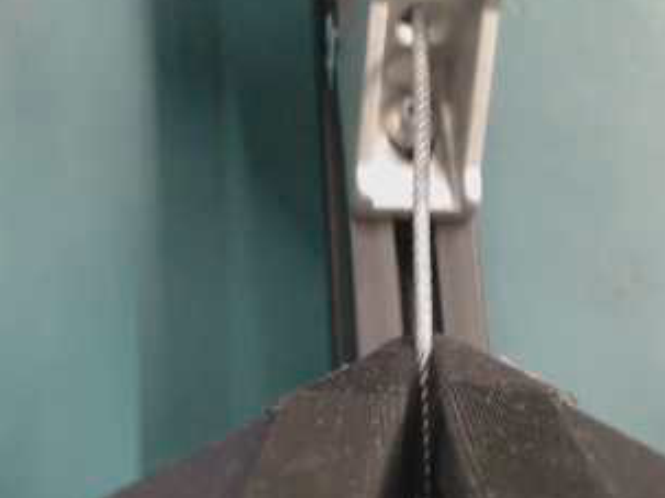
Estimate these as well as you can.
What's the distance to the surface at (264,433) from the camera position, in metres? The distance between the lens and the surface at (264,433) is 0.097 metres.
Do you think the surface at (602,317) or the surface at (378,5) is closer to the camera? Between the surface at (602,317) and the surface at (378,5), the one closer to the camera is the surface at (378,5).
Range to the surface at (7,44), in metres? The surface at (7,44) lies at roughly 0.248 metres from the camera.
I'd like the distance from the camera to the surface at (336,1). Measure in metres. Judging by eye, the surface at (336,1) is 0.220 metres from the camera.
